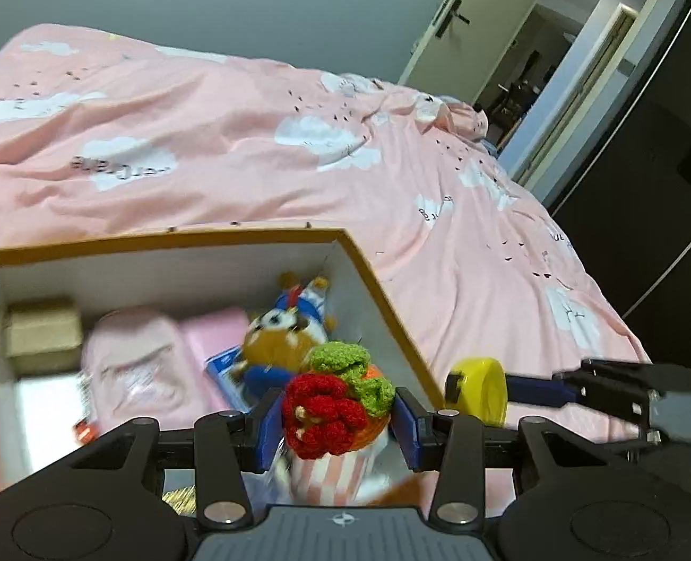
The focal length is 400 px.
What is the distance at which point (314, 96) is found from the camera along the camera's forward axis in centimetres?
82.5

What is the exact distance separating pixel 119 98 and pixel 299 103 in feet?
1.206

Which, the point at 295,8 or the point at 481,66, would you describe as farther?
the point at 481,66

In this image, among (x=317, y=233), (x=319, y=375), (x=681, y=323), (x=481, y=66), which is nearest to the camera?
(x=319, y=375)

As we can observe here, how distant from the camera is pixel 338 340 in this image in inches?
14.41

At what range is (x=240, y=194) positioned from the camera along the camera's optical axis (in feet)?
1.528

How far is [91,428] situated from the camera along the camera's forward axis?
0.706 feet

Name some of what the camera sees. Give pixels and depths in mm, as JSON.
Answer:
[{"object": "bed", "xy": [235, 150], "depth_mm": 526}, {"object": "crocheted fruit", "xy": [328, 415], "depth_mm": 123}, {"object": "open cardboard box", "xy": [378, 296], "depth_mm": 320}]

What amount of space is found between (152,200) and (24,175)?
164 millimetres

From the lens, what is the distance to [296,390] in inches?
5.14

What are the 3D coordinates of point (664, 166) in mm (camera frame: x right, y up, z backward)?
(1544, 579, -1397)

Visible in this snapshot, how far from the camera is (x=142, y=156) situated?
0.448 meters

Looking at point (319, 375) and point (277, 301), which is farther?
point (277, 301)

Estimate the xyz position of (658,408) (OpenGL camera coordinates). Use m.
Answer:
(0.158, -0.061, -0.144)

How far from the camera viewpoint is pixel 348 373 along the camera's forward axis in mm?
136

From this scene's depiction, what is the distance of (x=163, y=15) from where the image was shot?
1302mm

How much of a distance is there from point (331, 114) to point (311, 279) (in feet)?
1.630

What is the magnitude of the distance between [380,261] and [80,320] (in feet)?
1.186
